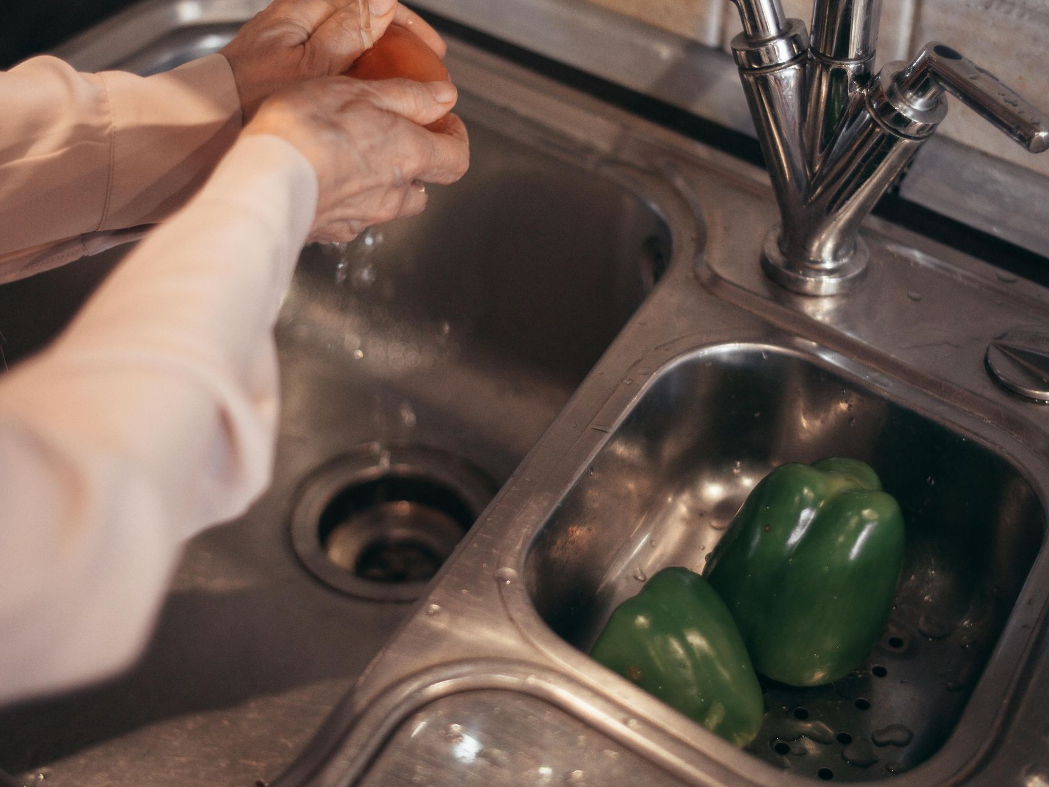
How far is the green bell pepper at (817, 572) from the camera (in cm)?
76.9
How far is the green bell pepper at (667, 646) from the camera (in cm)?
72.9
